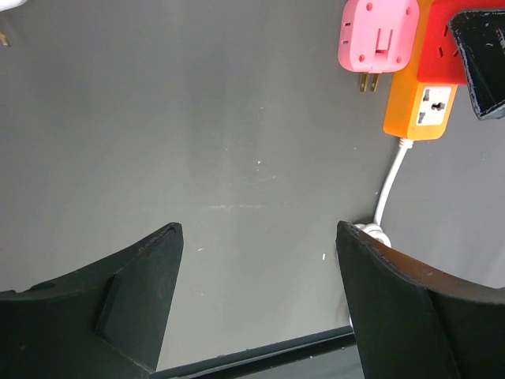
**Question:** On screen, relative to the pink adapter at (x=377, y=31), is the yellow adapter at (x=418, y=110) up or down?
**Answer:** Down.

**Question:** Is your hand currently to the right of the pink adapter at (x=377, y=31)?
**Answer:** No.

**Question:** Spatially speaking, is the gripper on the right-hand side of the yellow adapter at (x=418, y=110)?
**Answer:** No.

